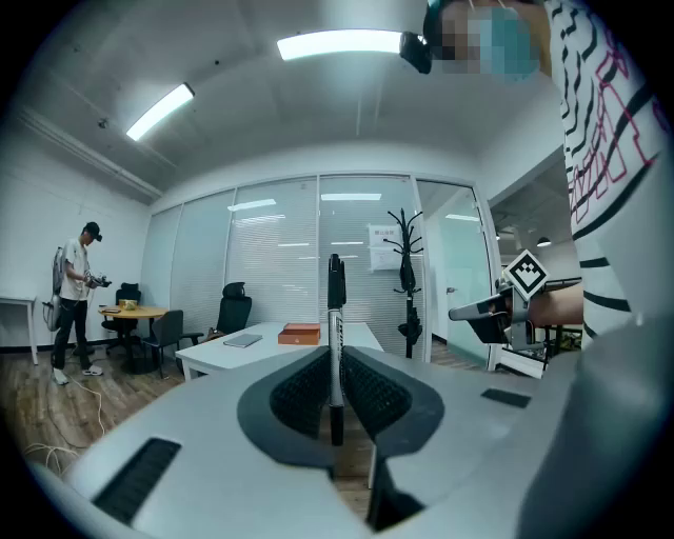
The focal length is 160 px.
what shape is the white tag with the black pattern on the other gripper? square, tilted like a diamond
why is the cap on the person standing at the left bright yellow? it isn't, the cap is black
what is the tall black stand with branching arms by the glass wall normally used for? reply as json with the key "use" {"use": "hanging coats and bags"}
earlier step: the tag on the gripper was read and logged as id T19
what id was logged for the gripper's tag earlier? the gripper's tag was logged as T19.
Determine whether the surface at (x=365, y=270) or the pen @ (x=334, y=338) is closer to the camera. the pen @ (x=334, y=338)
